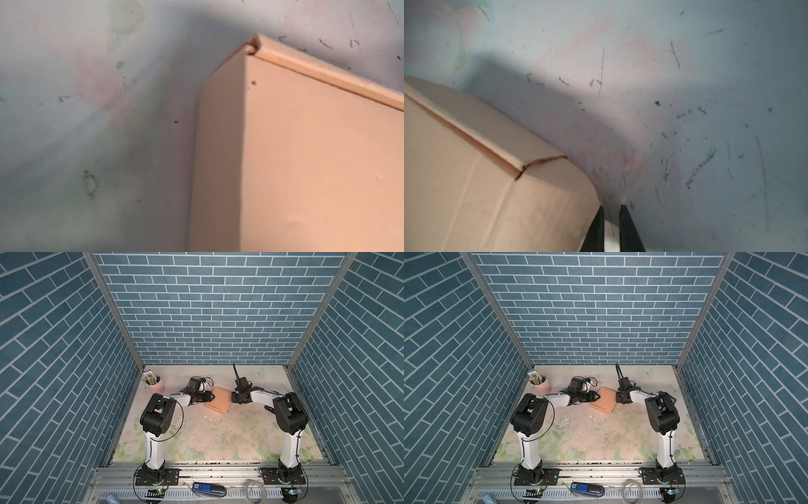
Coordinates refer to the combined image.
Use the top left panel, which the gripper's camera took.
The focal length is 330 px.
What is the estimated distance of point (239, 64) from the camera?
11.4cm

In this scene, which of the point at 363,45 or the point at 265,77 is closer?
the point at 265,77

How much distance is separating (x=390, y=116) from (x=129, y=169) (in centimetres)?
10.3

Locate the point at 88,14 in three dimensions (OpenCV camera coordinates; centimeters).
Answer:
(-3.9, -3.7, 13.5)

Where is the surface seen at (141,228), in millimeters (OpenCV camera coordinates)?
(-20, 34, 124)

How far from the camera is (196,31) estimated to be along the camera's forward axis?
151 millimetres

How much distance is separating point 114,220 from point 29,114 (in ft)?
0.14

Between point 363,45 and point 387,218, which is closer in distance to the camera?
point 387,218

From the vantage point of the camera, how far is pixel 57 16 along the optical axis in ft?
0.43

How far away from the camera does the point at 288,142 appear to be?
0.10m

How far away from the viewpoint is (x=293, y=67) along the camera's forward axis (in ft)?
0.37

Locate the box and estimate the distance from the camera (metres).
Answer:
(321, 212), 0.099 metres

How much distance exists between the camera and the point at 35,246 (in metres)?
0.11

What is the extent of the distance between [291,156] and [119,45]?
0.08 meters

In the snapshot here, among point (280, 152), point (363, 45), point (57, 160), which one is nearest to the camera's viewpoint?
point (280, 152)

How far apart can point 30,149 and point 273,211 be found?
7.8 centimetres

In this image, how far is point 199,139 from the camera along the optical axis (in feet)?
0.45

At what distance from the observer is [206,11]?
0.16 meters
